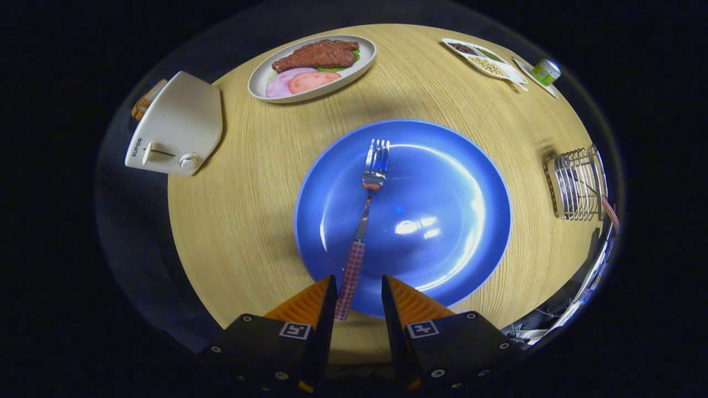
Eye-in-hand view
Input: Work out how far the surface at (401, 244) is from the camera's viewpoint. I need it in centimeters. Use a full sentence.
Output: The surface at (401, 244) sits 17.1 centimeters from the camera.
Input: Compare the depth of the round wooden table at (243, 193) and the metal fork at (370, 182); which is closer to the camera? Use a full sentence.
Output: Looking at the round wooden table at (243, 193) and the metal fork at (370, 182), the camera sits closer to the metal fork.
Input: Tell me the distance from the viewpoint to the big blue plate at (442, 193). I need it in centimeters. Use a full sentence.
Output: The big blue plate at (442, 193) appears at a camera distance of 16.5 centimeters.
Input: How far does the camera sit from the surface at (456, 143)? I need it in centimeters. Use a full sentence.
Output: The estimated depth of the surface at (456, 143) from the camera is 14.8 centimeters.
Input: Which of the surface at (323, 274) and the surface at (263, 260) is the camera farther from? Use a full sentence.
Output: In this photo, of the surface at (323, 274) and the surface at (263, 260), the more distant one is the surface at (263, 260).
